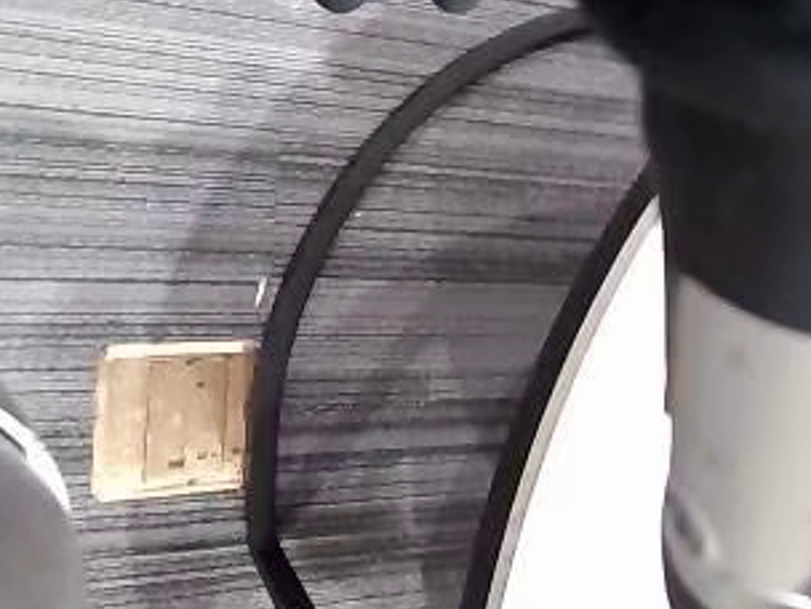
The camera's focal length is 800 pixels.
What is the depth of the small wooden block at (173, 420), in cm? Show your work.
Actual size ≈ 10.5 cm
Edge pixels: (173, 345), (173, 495)
Apparent size = 495 − 345 = 150 px
Depth = focal length × actual size / apparent size = 800 × 10.5 / 150 = 56.0 cm
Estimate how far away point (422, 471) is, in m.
0.63
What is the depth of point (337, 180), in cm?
59.5
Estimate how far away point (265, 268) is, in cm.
58.3
